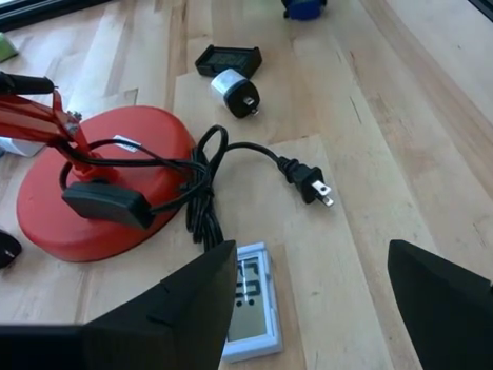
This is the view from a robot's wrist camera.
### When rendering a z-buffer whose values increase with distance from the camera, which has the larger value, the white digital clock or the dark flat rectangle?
the dark flat rectangle

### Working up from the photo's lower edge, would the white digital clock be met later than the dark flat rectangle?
no

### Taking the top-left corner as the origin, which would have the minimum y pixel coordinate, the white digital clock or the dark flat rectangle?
the dark flat rectangle

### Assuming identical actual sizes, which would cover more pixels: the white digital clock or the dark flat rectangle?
the white digital clock

